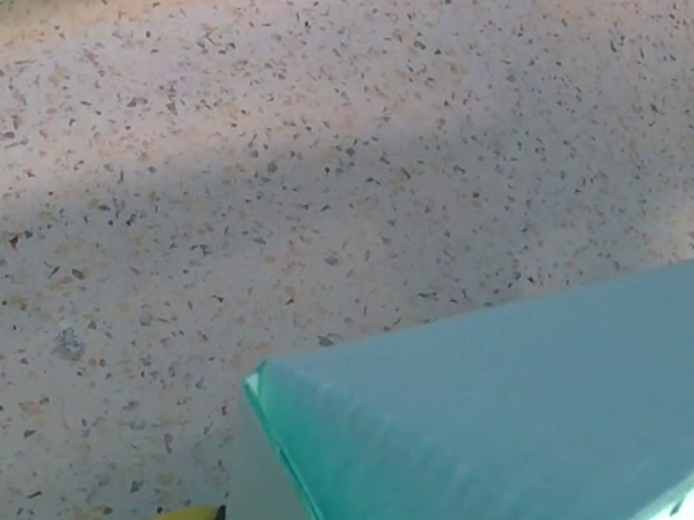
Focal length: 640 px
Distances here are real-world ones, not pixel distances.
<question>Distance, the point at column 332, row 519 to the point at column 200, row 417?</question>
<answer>11.3cm</answer>
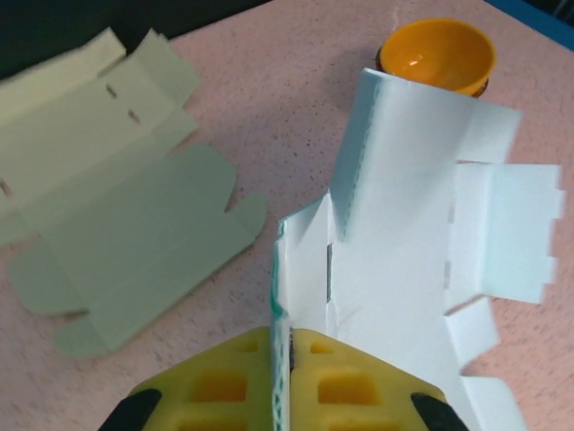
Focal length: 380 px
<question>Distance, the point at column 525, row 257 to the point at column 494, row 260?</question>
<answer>2.6cm</answer>
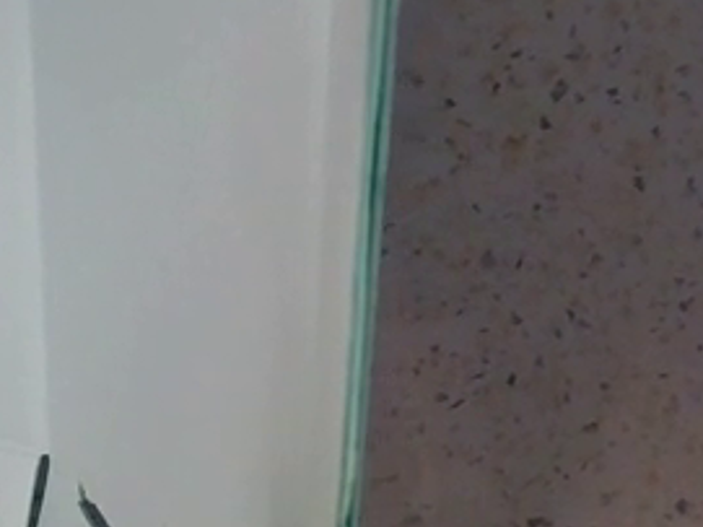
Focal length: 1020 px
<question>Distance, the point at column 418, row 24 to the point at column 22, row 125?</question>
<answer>8.6cm</answer>
